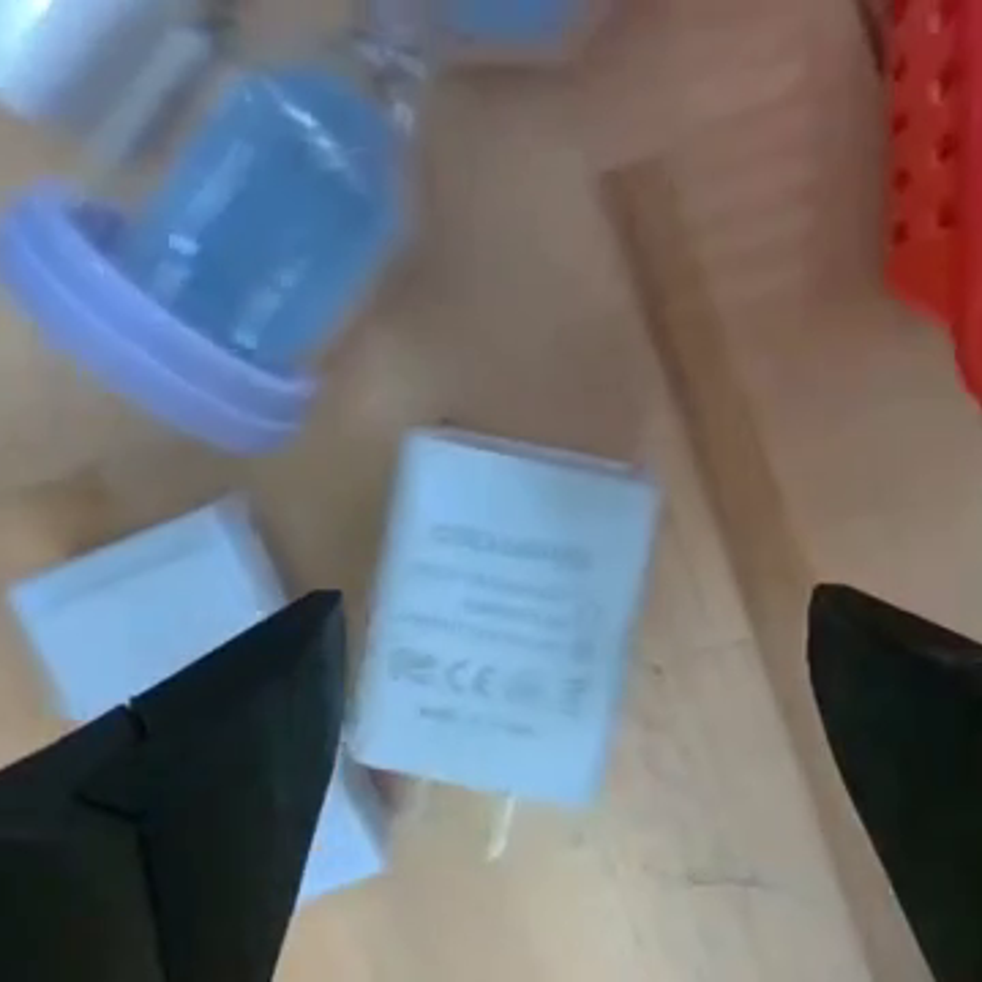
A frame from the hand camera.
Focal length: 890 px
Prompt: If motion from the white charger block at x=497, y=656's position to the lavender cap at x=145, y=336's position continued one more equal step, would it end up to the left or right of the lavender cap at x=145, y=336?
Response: left

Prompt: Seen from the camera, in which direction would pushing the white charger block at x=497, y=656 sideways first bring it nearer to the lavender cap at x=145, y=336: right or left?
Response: left

